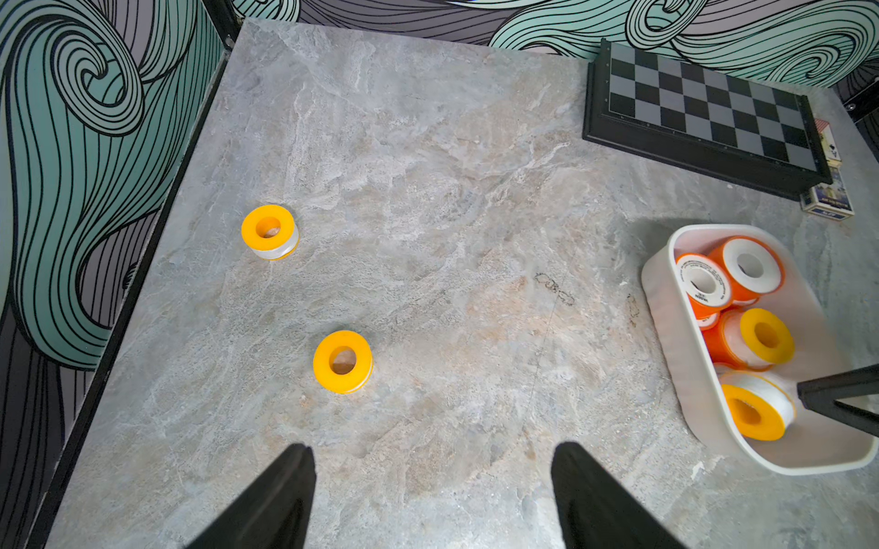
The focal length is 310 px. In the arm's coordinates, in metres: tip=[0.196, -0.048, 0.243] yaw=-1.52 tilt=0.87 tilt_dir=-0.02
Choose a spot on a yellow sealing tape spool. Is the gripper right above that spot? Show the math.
Yellow sealing tape spool: at (346, 340)
Spot straight below the gripper: (414, 426)
Gap right in the image: about -0.075 m
Gap up in the image: about 0.081 m
Image right, in the arm's axes = (cos(yaw), sin(yaw)) = (cos(-1.52), sin(-1.52)) = (0.051, -0.999)
Image up, in the arm's axes = (-sin(yaw), cos(yaw)) = (0.999, 0.051)
Move = gap right * image right + gap up * image up = -0.075 * (0.051, -0.999) + 0.081 * (0.999, 0.051) = (0.077, 0.079) m
Goal = tip + move = (0.196, -0.048) + (0.077, 0.079) = (0.273, 0.031) m
Distance to move = sqrt(0.077^2 + 0.079^2) = 0.110 m
Lined up (within 0.02 m)? 0.110 >= 0.02, so no
